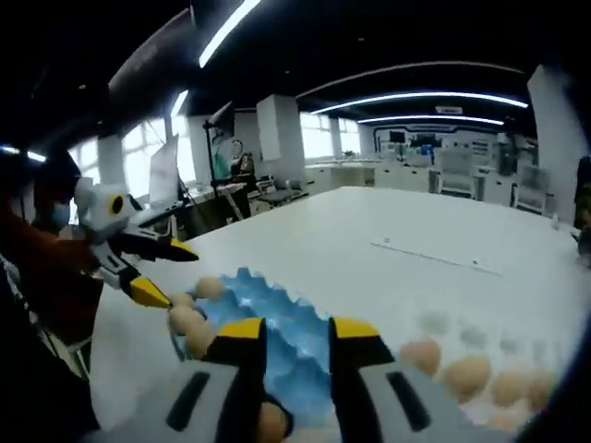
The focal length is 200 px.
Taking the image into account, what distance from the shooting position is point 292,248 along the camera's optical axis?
42.2cm

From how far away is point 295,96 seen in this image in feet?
13.10

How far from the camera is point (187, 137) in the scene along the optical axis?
11.942 ft

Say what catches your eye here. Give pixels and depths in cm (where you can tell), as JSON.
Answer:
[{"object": "white tray", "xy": [473, 338]}, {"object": "egg", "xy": [270, 420]}, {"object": "blue tray", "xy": [277, 314], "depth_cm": 21.3}]

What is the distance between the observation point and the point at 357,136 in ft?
19.67

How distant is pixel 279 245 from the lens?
44.2cm

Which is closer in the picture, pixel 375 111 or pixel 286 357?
pixel 286 357

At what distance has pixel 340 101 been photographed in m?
4.58

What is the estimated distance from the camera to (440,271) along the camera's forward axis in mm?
255

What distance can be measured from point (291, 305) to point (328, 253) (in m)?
0.18

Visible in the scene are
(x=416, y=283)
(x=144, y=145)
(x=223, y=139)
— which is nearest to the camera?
(x=416, y=283)

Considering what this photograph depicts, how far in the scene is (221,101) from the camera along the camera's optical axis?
3.63m

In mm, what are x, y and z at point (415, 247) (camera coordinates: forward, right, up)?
(346, 239, -40)

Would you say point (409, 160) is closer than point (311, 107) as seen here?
Yes

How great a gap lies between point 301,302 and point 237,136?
507.5cm

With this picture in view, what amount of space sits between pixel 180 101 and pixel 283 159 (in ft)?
8.51

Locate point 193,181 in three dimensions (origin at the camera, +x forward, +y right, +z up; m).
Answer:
(3.935, -2.425, 1.093)

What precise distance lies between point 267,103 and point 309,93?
3.487ft
